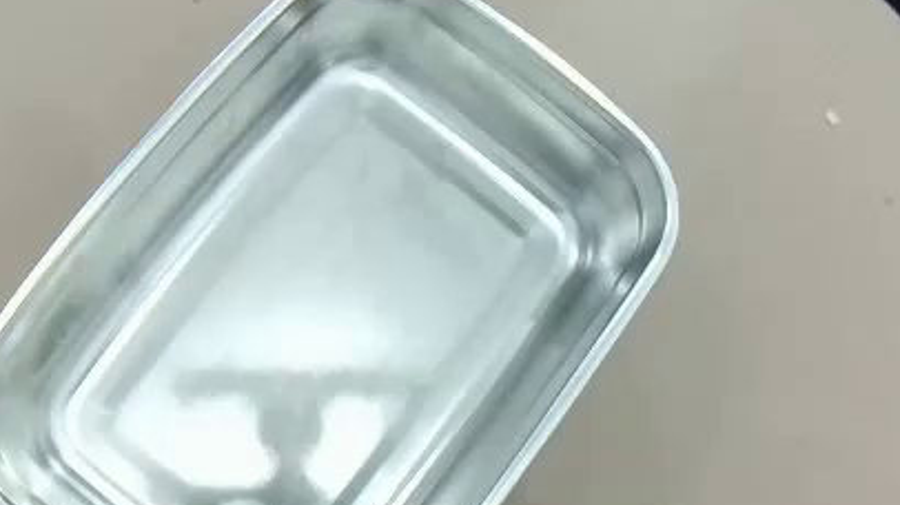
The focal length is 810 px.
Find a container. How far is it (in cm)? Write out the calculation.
Position in the image: (298, 348)
Edges: (118, 168), (522, 471)
Apparent size = √((522 − 118)² + (471 − 168)²) = 505 px
Real size ≈ 14.9 cm
Depth = focal length × real size / apparent size = 810 × 14.9 / 505 = 23.9 cm
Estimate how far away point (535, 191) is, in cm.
26.8
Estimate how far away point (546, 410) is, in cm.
24.2
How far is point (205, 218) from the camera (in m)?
0.25
